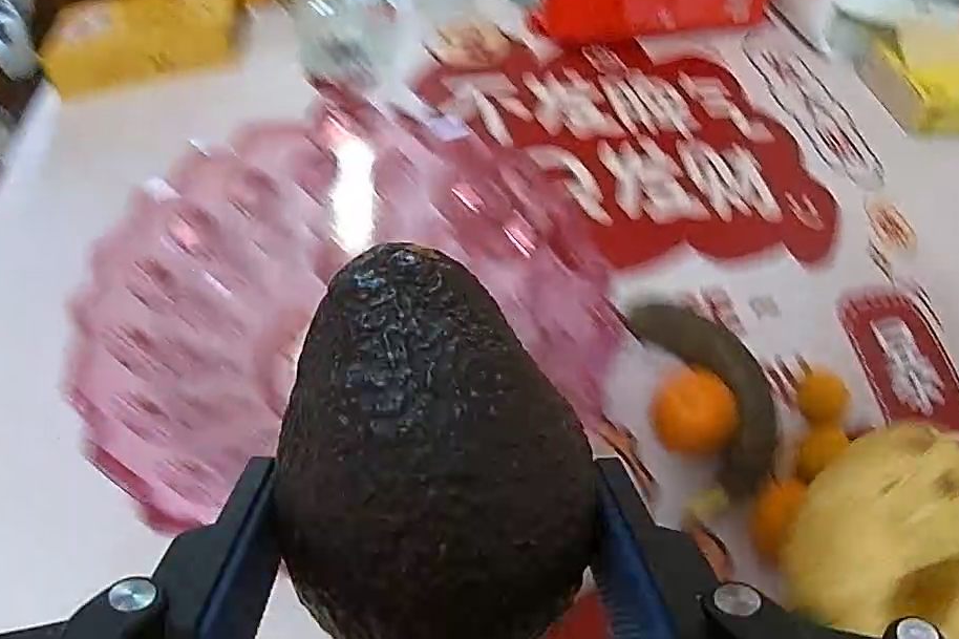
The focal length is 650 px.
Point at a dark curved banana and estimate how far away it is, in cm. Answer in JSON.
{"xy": [705, 343], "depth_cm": 34.1}
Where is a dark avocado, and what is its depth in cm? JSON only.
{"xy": [438, 499], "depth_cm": 9.0}
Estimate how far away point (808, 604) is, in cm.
12.1
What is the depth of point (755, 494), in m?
0.312
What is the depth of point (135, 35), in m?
0.494
